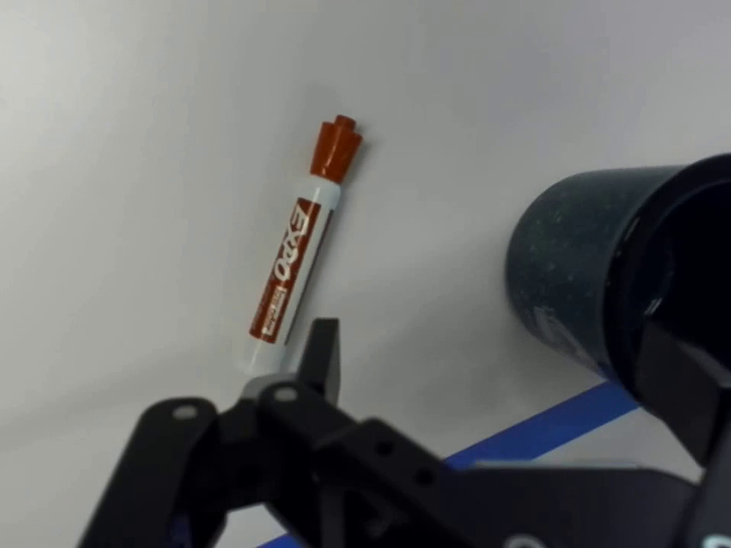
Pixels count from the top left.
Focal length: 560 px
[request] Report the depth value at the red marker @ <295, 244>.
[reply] 244 millimetres
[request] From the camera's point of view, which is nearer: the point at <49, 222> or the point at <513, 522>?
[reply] the point at <513, 522>
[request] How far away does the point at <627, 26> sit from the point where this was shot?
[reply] 278 millimetres
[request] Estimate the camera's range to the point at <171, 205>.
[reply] 243 millimetres
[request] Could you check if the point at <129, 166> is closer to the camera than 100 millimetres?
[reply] no
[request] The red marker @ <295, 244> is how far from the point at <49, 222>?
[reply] 100 millimetres
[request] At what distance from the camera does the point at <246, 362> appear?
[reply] 251 millimetres
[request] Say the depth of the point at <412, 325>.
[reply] 273 millimetres
